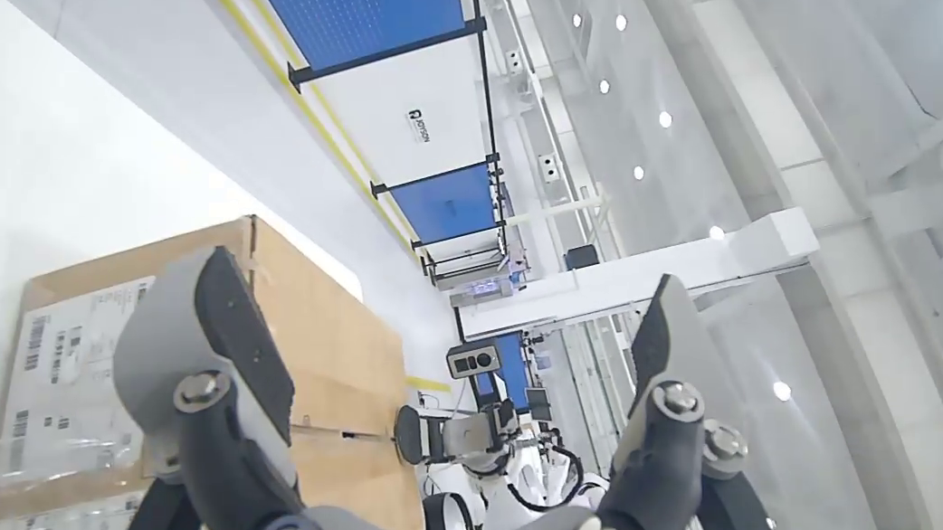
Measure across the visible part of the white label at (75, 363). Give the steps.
True size ≈ 10.1 cm
Edge pixels: (67, 473), (80, 296)
Size in pixels = √((80 - 67)² + (473 - 296)²) = 177 px
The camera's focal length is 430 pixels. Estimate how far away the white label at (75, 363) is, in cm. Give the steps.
Distance from the camera = focal length · true size / size in pixels = 430 · 10.1 / 177 = 24.5 cm
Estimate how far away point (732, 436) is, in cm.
8.2
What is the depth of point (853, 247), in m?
5.777
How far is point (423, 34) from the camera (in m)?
2.404
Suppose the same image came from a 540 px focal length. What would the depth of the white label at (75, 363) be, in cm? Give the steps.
Distance from the camera = focal length · true size / size in pixels = 540 · 10.1 / 177 = 30.8 cm
